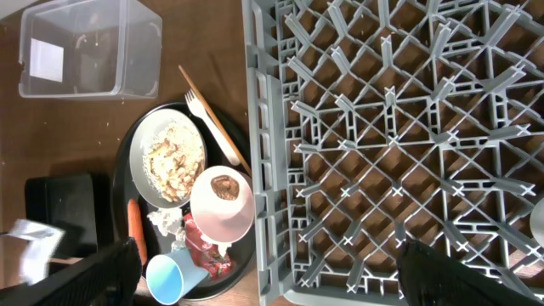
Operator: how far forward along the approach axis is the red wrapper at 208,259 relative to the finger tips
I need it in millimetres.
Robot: around 274 millimetres
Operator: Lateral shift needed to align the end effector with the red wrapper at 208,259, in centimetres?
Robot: 10.5 centimetres left
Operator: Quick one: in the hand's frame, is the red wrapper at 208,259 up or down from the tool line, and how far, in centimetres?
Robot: 28.5 centimetres down
